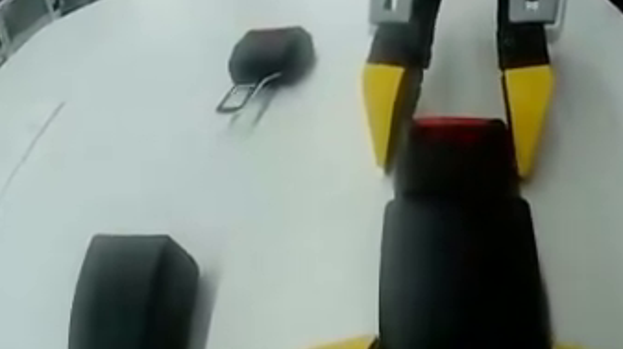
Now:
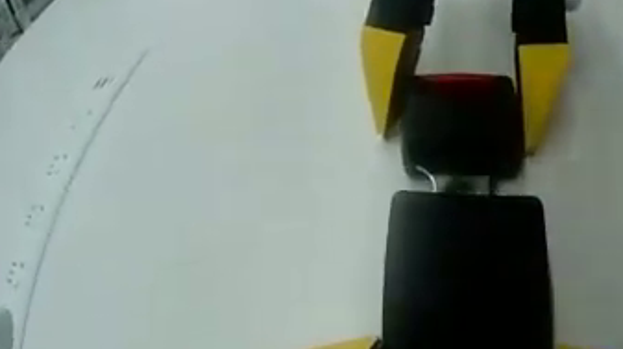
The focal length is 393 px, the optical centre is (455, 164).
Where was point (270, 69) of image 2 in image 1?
[126, 117]
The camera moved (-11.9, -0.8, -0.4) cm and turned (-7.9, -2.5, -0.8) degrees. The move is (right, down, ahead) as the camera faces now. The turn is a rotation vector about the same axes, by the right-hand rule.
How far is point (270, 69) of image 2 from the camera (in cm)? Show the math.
Same point in image 1: (126, 117)
Lens distortion: too large to triangulate
Depth by eye ≈ 21.9 cm
